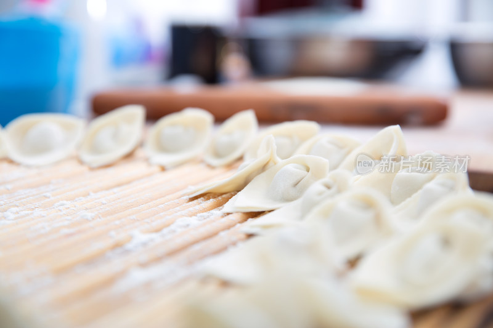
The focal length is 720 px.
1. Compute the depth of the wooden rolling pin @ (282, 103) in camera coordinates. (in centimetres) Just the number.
67.7
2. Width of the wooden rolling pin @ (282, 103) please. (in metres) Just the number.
0.026
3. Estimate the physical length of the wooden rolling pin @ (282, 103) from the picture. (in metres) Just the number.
0.330
